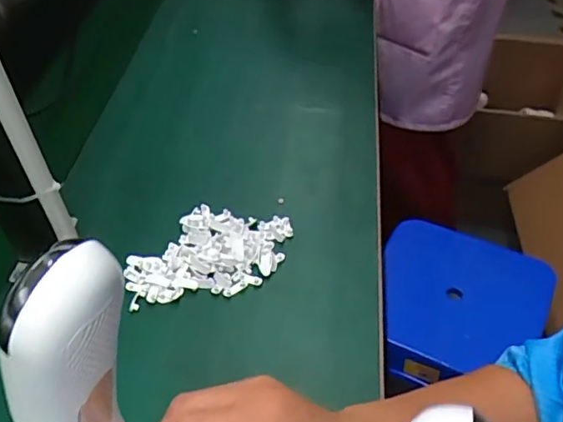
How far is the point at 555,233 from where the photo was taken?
1348 millimetres

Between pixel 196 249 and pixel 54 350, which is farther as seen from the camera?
pixel 196 249

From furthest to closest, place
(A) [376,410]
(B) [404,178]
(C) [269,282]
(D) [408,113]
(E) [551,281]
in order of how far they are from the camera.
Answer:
(B) [404,178]
(D) [408,113]
(E) [551,281]
(C) [269,282]
(A) [376,410]

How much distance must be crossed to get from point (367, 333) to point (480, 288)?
55.2cm

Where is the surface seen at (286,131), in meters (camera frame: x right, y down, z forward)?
(0.006, -0.103, 0.752)

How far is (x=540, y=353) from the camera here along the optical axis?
1.357 ft

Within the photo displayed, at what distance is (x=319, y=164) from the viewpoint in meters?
0.699

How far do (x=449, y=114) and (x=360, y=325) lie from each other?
0.738 meters

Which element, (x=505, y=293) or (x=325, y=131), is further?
(x=505, y=293)

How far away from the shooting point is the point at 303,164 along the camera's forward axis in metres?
0.689

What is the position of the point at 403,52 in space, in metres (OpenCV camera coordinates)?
(0.235, -0.302, 1.107)

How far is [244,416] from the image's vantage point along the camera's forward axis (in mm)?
281

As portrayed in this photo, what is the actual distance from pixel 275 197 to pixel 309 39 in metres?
0.387

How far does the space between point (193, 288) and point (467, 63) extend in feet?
2.559

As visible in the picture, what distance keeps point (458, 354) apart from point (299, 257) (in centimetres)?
57.2

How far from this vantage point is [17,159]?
0.508 meters

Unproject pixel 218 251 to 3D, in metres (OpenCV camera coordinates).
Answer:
(-0.067, 0.045, 0.582)

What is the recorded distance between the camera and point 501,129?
56.03 inches

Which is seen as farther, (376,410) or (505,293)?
(505,293)

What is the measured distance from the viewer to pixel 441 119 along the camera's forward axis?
3.843 ft

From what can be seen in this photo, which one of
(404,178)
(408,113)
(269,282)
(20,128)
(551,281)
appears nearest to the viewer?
(20,128)

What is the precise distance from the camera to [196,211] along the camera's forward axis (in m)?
0.633

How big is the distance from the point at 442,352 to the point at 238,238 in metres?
0.594
